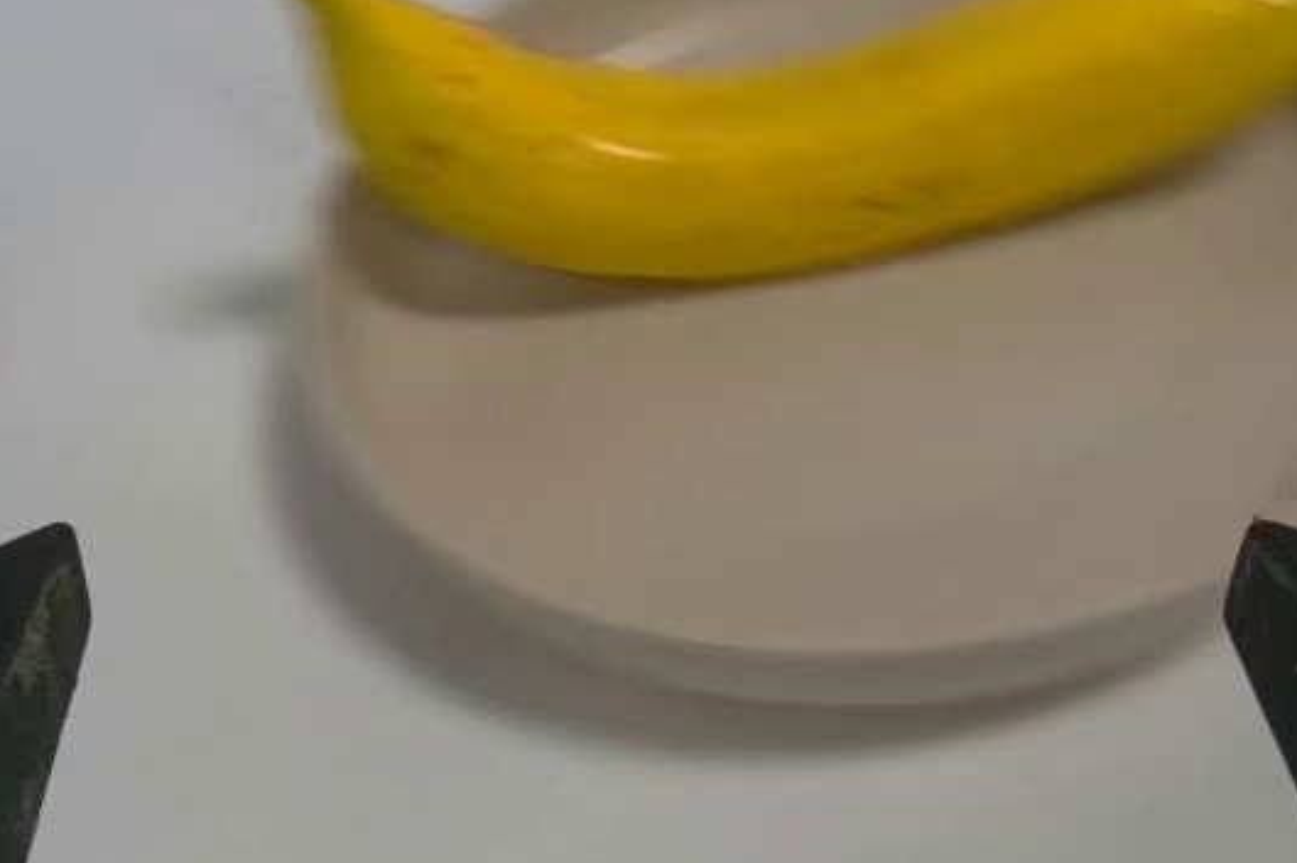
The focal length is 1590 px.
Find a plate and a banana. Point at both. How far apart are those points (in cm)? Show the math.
Plate: at (918, 474), depth ≈ 27.7 cm
Banana: at (822, 106), depth ≈ 28.6 cm
Difference across the image ≈ 6.9 cm
Depth difference = 28.6 - 27.7 = 0.9 cm
Distance = √(difference across the image² + depth difference²) = √(6.9² + 0.9²) = 7.0 cm
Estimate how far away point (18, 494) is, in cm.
33.5
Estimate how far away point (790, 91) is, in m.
0.288
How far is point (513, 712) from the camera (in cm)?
27.1
